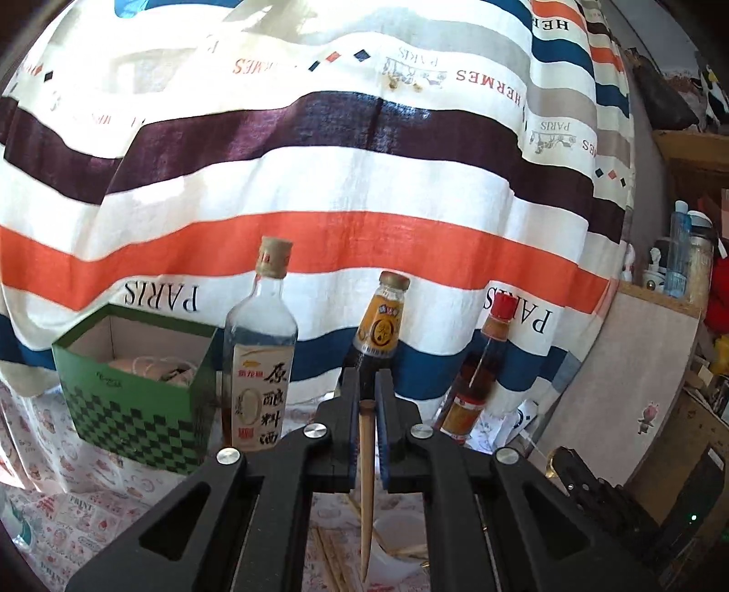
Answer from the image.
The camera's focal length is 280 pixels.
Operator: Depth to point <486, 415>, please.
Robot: approximately 46.4 centimetres
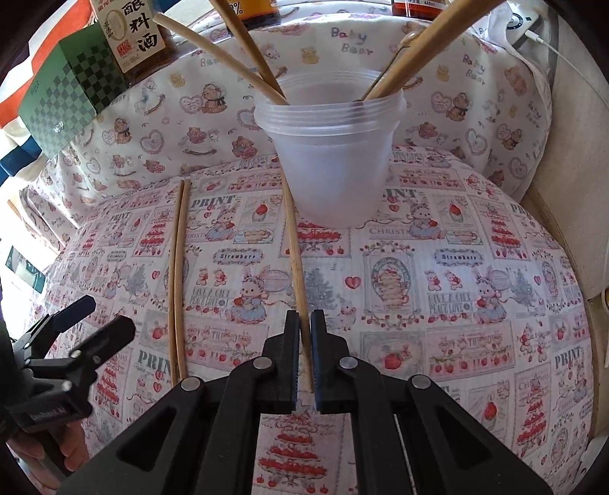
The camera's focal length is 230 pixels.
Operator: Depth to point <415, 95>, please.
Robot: approximately 17.4 centimetres
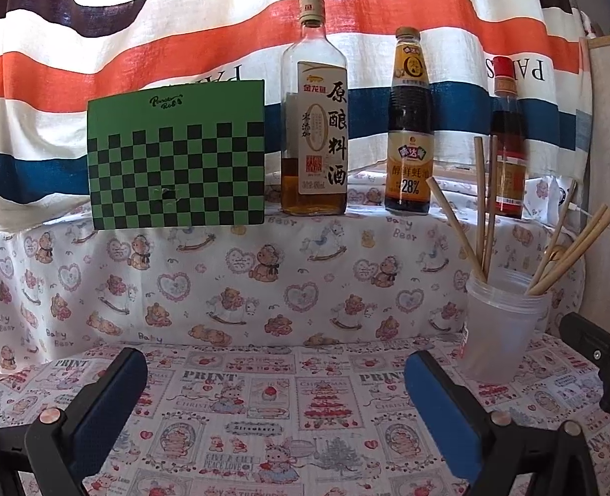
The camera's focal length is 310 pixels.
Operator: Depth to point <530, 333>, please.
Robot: approximately 23.8 centimetres
